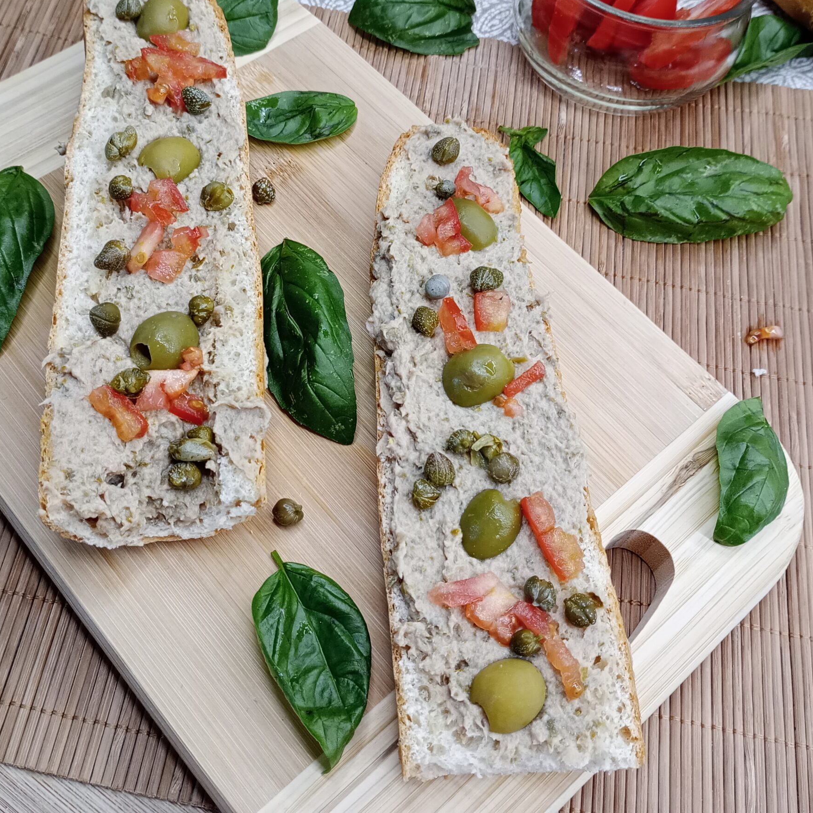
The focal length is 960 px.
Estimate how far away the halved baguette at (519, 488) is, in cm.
29.1
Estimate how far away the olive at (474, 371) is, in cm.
27.2
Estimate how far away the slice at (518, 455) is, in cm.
29.1
